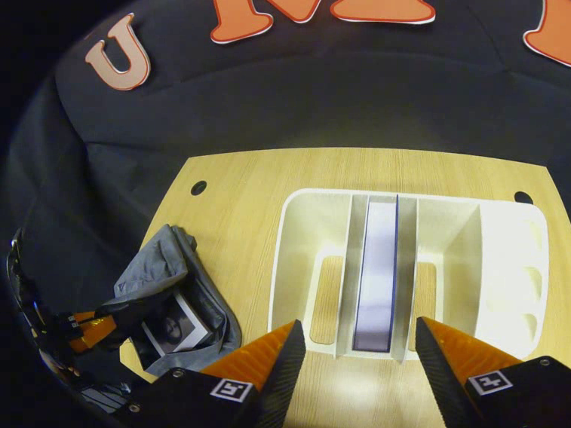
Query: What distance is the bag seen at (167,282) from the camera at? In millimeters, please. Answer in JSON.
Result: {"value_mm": 469}
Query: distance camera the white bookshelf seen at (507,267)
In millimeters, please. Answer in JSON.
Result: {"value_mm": 184}
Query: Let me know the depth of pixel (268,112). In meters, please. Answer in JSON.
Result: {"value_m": 0.52}
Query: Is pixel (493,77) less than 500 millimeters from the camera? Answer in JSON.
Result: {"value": true}
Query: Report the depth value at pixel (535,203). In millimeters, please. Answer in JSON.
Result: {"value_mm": 330}
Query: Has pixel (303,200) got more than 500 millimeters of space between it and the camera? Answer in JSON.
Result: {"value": false}
